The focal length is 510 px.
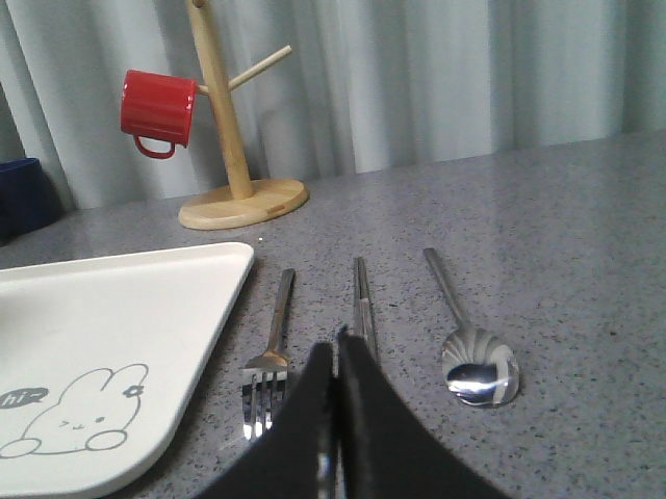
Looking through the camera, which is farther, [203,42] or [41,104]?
[41,104]

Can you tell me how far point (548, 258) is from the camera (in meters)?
0.37

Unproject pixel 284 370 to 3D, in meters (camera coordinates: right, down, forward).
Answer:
(-0.024, 0.069, 0.268)

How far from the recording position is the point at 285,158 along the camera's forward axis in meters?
0.66

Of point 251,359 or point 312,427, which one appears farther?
point 251,359

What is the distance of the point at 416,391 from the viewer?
0.26m

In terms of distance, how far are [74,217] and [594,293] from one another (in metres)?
0.60

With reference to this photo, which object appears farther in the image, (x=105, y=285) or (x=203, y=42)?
(x=203, y=42)

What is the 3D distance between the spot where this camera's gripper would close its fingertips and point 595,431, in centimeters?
15.7

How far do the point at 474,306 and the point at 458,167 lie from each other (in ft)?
1.06

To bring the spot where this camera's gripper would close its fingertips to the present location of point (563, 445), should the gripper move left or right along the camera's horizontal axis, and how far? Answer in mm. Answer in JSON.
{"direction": "right", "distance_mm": 94}

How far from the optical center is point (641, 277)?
0.33m

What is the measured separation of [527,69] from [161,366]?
53.9 centimetres

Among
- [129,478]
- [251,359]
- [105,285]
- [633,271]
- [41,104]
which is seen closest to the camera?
[129,478]

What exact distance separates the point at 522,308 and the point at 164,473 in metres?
0.22

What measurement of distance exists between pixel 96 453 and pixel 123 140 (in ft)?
1.70

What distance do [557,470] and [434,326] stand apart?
11.5cm

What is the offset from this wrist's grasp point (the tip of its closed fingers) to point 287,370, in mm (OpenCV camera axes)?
(-25, 38, 152)

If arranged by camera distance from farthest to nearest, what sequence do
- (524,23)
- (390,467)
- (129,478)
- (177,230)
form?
1. (524,23)
2. (177,230)
3. (129,478)
4. (390,467)

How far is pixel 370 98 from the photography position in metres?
0.62

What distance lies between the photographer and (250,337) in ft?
1.08

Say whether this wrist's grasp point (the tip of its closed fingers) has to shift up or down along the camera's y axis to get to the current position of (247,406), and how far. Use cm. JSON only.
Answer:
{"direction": "down", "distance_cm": 5.2}

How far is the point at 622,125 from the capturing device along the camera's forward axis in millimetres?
640

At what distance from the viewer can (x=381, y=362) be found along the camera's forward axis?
286 millimetres

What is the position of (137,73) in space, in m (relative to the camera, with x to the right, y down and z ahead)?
(-0.188, -0.161, 0.506)

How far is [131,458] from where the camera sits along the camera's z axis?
8.77 inches

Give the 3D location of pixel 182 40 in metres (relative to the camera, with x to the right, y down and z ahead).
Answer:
(-0.176, -0.236, 0.617)
